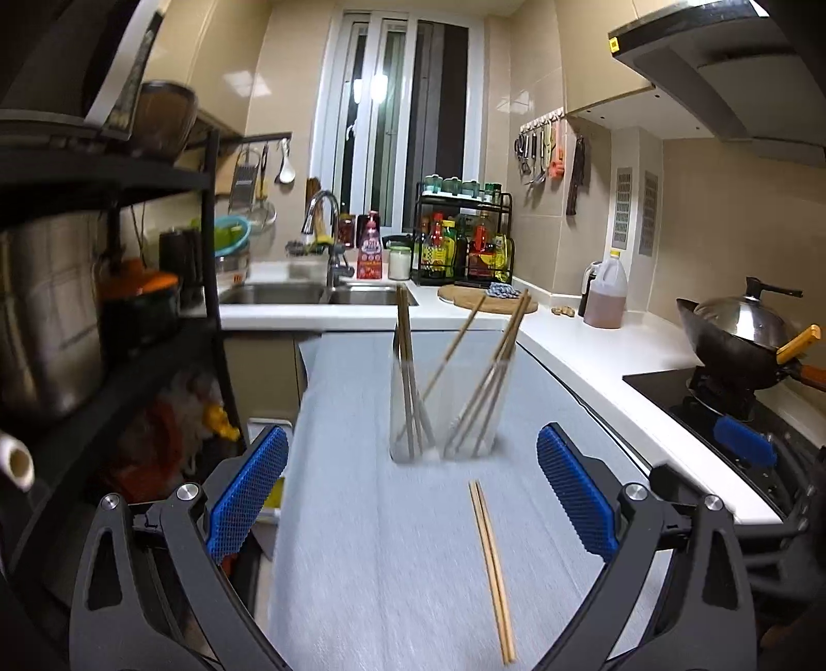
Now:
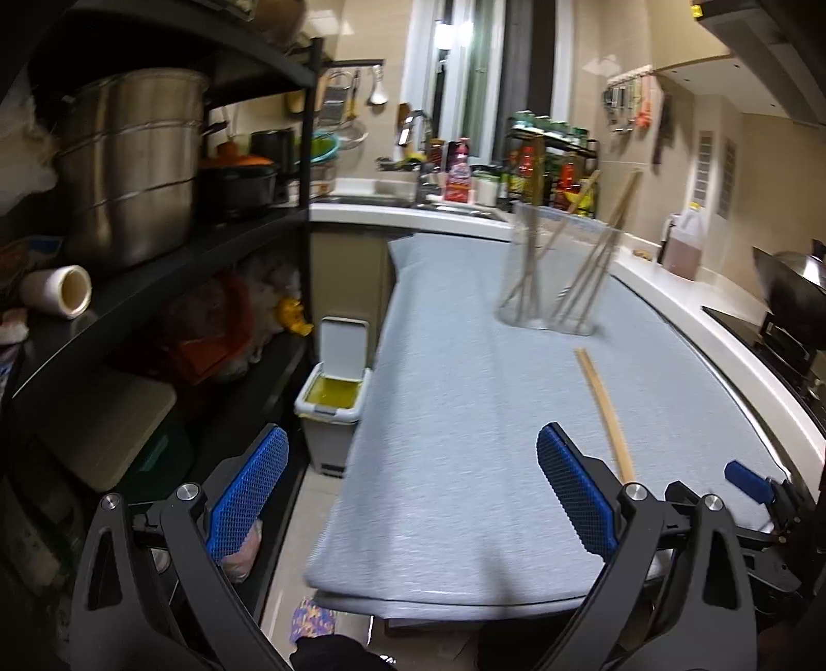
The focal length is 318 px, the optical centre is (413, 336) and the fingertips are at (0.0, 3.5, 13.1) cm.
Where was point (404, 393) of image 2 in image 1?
[299, 563]
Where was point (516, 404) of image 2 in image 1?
[399, 568]
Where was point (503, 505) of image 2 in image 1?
[381, 664]
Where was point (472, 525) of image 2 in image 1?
out of view
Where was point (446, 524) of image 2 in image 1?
out of view
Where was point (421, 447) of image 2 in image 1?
[314, 615]
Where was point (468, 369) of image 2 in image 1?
[356, 533]
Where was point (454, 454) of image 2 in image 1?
[340, 623]
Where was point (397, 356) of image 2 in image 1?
[292, 520]
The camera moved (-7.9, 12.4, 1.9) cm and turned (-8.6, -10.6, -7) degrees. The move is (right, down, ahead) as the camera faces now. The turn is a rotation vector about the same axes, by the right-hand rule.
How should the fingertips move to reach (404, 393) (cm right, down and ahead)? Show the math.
Match in image 1: (299, 563)
Lens distortion: too large to triangulate
Depth ≈ 26.4 cm
Right of the camera = (x − centre x) × depth ÷ focal length = (404 − 413) × 26.4 ÷ 318 = -0.7 cm
Down from the camera = (y − centre y) × depth ÷ focal length = (393 − 336) × 26.4 ÷ 318 = 4.7 cm
Offset = (right, down, depth) − fingertips = (-0.7, 4.7, 26.4) − (0.0, 3.5, 13.1) = (-0.7, 1.2, 13.3) cm
Between the fingers? no
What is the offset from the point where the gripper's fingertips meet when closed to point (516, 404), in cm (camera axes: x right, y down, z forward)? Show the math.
Match in image 1: (399, 568)
Lens distortion: too large to triangulate
Depth ≈ 26.0 cm
Right of the camera ≈ 8.9 cm
Down from the camera ≈ 5.9 cm
Offset = (right, down, depth) − fingertips = (8.9, 5.9, 26.0) − (0.0, 3.5, 13.1) = (8.9, 2.4, 12.9) cm
Between the fingers? no
